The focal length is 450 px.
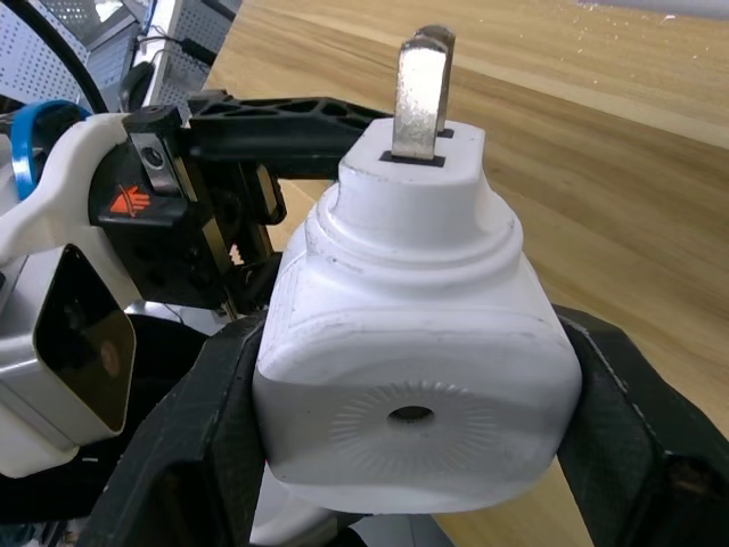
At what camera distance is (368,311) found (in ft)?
0.22

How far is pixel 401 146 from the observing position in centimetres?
7.2

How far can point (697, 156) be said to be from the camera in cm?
21.5

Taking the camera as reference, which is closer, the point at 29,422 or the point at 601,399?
the point at 601,399

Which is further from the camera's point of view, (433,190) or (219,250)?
(219,250)

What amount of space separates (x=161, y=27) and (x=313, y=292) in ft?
3.13

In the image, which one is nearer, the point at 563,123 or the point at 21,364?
the point at 21,364

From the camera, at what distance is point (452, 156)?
0.240 ft

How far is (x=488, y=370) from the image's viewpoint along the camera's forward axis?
0.07m

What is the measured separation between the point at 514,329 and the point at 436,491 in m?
0.04

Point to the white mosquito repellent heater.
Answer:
[417,365]

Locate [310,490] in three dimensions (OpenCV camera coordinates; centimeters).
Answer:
(-1.1, 4.3, 9.0)

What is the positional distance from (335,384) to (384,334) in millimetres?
13

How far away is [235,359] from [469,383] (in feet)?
0.13

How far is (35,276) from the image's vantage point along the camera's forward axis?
0.324ft

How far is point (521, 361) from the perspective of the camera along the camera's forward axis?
66 millimetres

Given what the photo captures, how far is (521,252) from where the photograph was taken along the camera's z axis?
7.9 cm

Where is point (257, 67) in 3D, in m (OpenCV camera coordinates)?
(-0.128, -0.253, 0.529)
